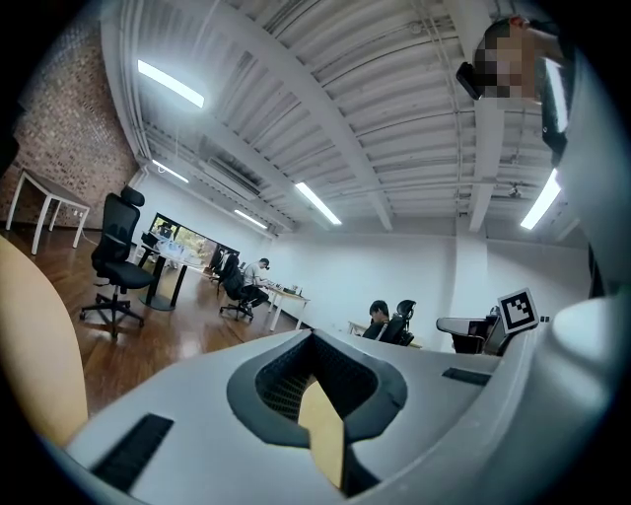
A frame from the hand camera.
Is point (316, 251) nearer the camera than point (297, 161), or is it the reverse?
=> point (297, 161)
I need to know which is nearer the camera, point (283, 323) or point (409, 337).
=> point (409, 337)
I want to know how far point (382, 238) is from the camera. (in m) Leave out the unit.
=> 3.08
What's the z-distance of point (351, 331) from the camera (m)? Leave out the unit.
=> 1.81
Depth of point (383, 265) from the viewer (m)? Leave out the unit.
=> 2.88
